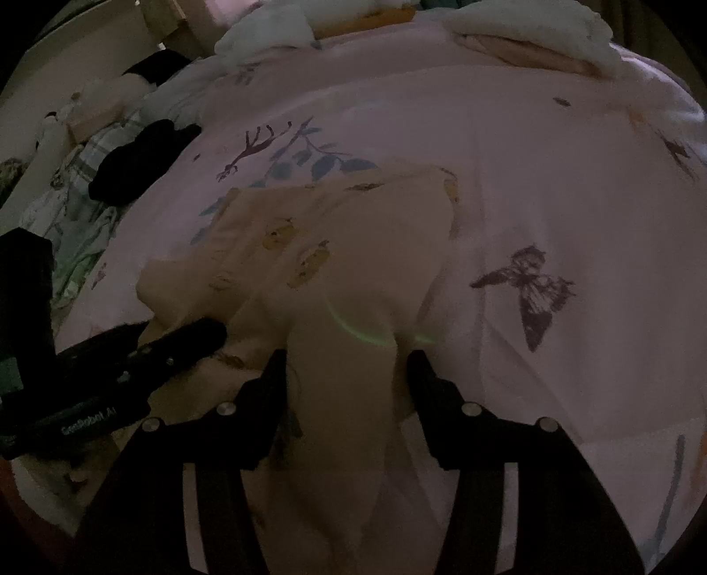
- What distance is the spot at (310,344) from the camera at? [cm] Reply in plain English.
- I'd estimate 10.2 cm.
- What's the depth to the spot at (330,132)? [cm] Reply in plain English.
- The camera is 27.3 cm from the spot at (330,132).
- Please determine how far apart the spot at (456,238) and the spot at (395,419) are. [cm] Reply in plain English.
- Approximately 10.4 cm.
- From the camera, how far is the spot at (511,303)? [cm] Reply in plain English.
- Approximately 11.8 cm.
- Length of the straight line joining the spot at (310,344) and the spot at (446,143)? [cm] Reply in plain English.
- About 20.1 cm.
